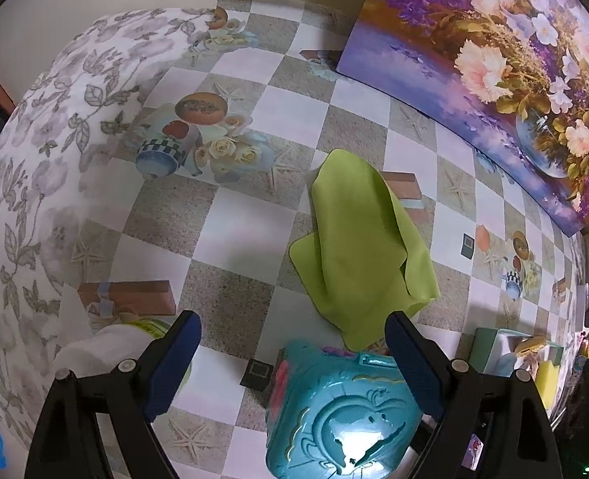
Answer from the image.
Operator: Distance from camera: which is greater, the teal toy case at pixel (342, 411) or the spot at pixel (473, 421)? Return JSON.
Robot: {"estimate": "teal toy case at pixel (342, 411)"}
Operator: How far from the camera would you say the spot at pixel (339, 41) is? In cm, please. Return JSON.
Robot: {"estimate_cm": 23.8}
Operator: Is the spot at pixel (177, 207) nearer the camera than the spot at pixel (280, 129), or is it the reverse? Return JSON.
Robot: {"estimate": "spot at pixel (177, 207)"}
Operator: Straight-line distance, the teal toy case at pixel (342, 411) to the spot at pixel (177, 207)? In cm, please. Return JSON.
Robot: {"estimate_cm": 18.0}
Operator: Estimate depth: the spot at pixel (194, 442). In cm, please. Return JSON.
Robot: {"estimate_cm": 14.6}
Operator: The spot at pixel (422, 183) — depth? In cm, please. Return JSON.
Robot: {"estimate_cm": 22.9}
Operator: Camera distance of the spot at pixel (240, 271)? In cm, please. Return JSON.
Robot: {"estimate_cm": 18.4}
